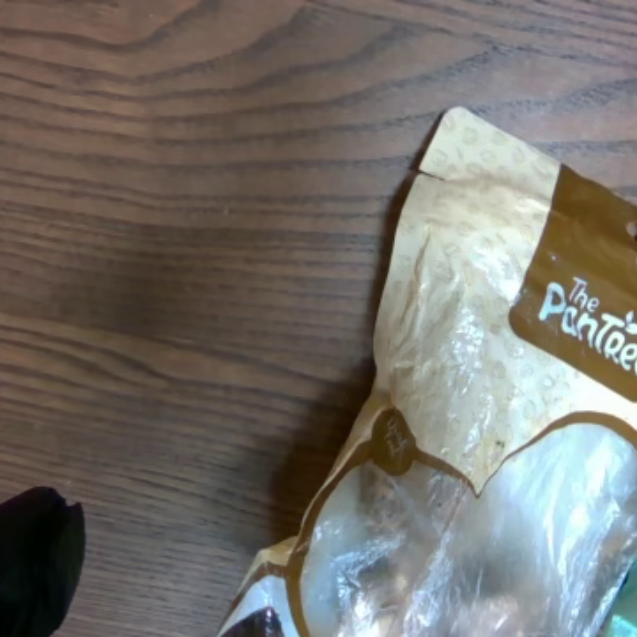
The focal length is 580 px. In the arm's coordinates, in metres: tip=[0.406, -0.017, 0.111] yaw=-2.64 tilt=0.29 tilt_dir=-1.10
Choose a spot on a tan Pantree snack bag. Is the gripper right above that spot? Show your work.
Tan Pantree snack bag: at (570, 312)
Where the gripper would land: (342, 359)
Error right in the image ≈ 0.072 m
Error up in the image ≈ 0.022 m
Image right, in the arm's axes = (cos(yaw), sin(yaw)) = (cos(-2.64), sin(-2.64)) = (-0.877, -0.481)
Image up, in the arm's axes = (-sin(yaw), cos(yaw)) = (0.481, -0.877)
Move = error right × image right + error up × image up = 0.072 × (-0.877, -0.481) + 0.022 × (0.481, -0.877) = (-0.053, -0.054) m
Target = tip + move = (0.406, -0.017) + (-0.053, -0.054) = (0.353, -0.071) m
Distance to move = √((-0.053)² + (-0.054)²) = 0.076 m
Lined up (within 0.02 m)? 0.076 ≥ 0.02, so no
